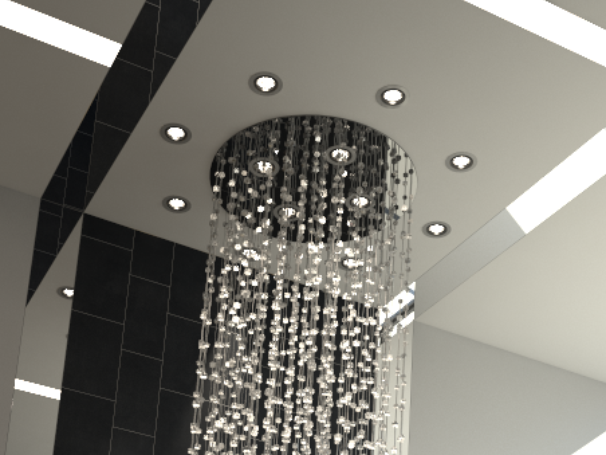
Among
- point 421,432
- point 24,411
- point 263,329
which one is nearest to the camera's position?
point 24,411

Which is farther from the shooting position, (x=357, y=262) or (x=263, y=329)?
(x=263, y=329)

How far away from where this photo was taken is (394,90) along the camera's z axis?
7.10m

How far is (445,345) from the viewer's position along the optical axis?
30.0 ft

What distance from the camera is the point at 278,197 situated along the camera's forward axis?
7.87 meters

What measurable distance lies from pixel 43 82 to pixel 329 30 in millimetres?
1679

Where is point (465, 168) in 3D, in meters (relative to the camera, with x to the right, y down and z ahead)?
(0.99, -0.33, 7.54)

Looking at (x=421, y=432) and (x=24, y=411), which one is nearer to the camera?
(x=24, y=411)

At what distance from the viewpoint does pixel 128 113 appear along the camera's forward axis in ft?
23.9

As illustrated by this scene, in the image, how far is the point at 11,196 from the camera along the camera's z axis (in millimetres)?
7920

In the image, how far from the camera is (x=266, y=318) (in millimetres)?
8442

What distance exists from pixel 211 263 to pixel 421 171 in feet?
4.68

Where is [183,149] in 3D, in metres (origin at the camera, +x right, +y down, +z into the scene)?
(-0.74, -0.45, 7.52)

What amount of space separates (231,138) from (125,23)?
1.03 metres

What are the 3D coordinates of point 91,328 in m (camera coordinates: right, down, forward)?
(-1.39, 0.63, 7.73)

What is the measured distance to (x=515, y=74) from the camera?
6.85 metres

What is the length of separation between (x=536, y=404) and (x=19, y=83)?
183 inches

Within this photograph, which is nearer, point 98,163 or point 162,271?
point 98,163

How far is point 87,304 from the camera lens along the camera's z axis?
307 inches

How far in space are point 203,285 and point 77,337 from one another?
1.06 meters

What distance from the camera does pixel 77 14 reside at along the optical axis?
664cm

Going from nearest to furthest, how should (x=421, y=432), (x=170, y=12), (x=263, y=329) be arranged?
(x=170, y=12)
(x=263, y=329)
(x=421, y=432)

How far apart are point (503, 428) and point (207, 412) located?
2529 mm
